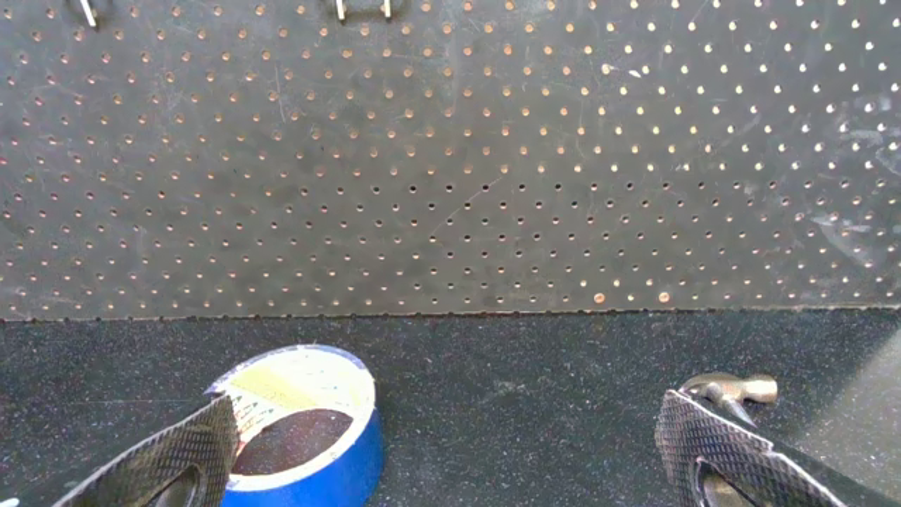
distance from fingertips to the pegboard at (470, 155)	23.7 centimeters
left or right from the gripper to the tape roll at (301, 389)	left
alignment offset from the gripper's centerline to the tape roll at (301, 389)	8.8 centimeters to the left, 12.3 centimeters down
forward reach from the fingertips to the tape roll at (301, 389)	12.7 centimeters
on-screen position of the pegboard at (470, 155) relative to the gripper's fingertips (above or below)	above
